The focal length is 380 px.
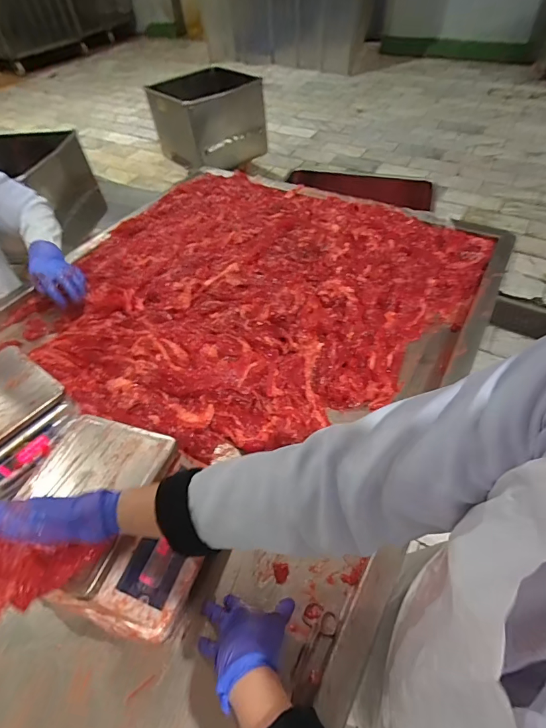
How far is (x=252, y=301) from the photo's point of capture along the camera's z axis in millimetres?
827

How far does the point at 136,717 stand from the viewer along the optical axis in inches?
17.89

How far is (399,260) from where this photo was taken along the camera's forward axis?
93.0 cm

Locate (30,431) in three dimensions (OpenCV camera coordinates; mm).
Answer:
(-408, 113, 641)

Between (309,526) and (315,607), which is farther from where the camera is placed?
(315,607)

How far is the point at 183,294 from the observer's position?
87.8cm

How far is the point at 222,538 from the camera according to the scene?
353 millimetres

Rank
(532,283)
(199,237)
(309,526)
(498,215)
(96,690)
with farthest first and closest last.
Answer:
(498,215) > (532,283) > (199,237) > (96,690) > (309,526)

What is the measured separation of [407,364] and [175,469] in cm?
49.2

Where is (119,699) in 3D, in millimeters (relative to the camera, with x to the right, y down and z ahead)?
(-188, 410, 466)

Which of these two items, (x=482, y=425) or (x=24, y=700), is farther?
(x=24, y=700)

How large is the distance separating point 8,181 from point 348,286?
2.710 ft

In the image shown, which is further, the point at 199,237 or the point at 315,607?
the point at 199,237

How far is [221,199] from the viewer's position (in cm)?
114.4

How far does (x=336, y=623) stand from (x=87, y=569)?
0.319 m

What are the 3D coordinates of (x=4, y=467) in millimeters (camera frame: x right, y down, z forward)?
(-442, 170, 628)

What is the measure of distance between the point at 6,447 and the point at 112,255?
58.3 centimetres

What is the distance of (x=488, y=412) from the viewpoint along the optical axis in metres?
0.240

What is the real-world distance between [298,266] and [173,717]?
0.795m

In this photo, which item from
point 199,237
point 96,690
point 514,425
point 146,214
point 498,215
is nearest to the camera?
point 514,425

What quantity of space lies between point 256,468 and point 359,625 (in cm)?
26.9

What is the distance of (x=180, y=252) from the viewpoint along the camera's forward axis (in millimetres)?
954

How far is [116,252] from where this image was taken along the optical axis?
3.333 ft
